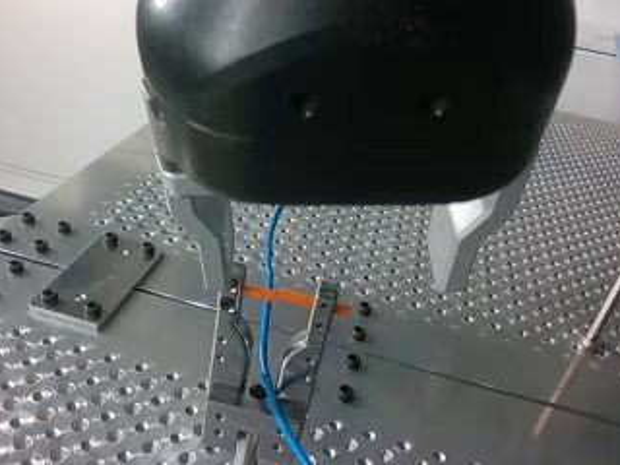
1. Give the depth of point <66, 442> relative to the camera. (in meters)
0.296 meters
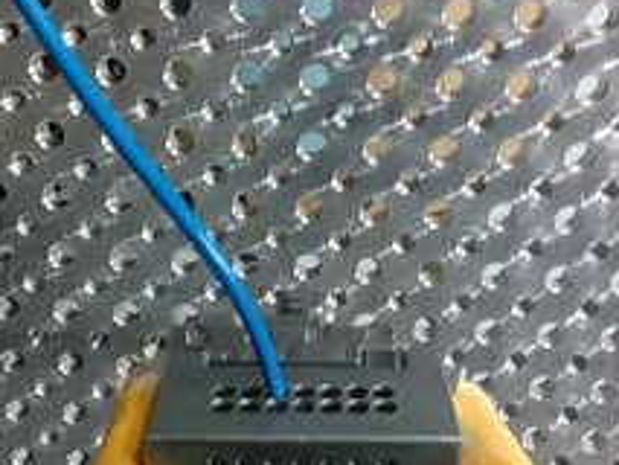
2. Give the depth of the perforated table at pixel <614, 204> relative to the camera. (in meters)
0.272 meters
